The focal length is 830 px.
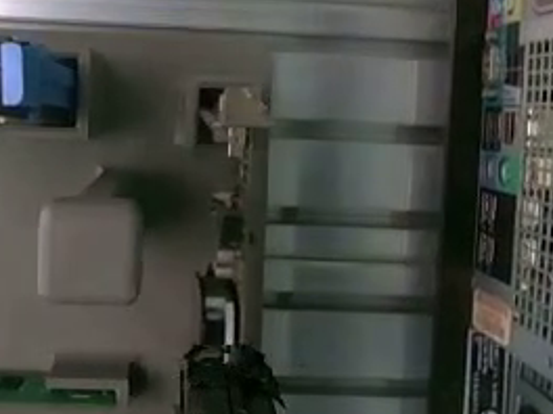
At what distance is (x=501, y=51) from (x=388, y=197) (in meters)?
0.084

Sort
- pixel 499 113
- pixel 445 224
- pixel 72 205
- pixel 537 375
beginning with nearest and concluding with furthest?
1. pixel 72 205
2. pixel 537 375
3. pixel 499 113
4. pixel 445 224

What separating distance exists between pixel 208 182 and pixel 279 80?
57mm

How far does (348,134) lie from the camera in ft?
1.267

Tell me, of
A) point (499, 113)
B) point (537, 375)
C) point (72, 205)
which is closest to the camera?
point (72, 205)

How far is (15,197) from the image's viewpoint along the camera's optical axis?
0.360 meters

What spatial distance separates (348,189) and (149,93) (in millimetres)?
102

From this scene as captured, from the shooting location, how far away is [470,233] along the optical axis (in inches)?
14.99

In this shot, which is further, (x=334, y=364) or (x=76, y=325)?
(x=334, y=364)

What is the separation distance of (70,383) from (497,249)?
0.189 meters

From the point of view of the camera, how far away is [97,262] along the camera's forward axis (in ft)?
0.756

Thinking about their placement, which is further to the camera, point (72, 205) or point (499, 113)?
point (499, 113)

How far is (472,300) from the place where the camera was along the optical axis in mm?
382

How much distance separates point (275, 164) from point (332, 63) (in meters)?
0.053

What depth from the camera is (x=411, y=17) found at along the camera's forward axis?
15.07 inches

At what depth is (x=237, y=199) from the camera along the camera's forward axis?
33.1 centimetres

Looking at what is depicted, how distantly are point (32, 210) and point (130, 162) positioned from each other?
0.049m

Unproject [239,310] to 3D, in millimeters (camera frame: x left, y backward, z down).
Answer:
(14, -304, 37)

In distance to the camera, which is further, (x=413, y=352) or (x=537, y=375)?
(x=413, y=352)

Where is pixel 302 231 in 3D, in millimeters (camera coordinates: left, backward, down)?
(-11, -389, 11)

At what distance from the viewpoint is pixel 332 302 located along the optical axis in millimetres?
395

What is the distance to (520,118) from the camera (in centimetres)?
33.9

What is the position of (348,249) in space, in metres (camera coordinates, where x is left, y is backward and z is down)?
(-0.033, -0.393, 0.019)
